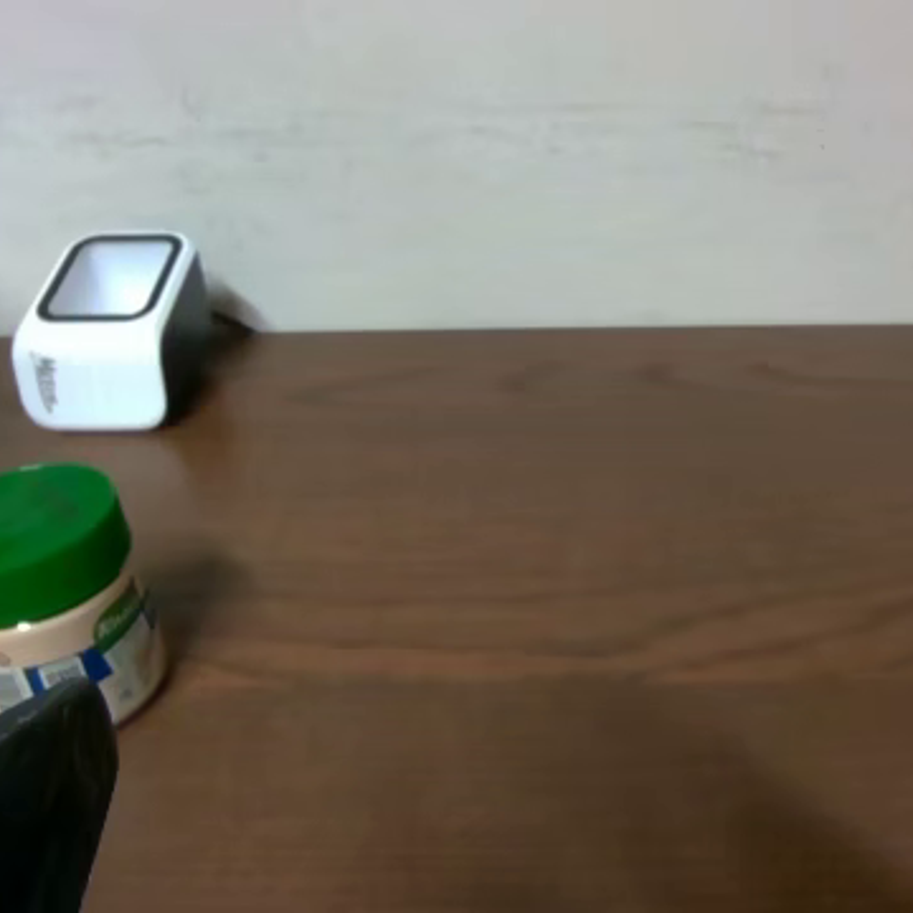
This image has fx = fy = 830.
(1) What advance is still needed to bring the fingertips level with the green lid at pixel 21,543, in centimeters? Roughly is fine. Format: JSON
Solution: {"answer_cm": 15}
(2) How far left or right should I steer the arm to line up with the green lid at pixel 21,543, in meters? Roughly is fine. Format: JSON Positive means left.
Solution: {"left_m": 0.16}
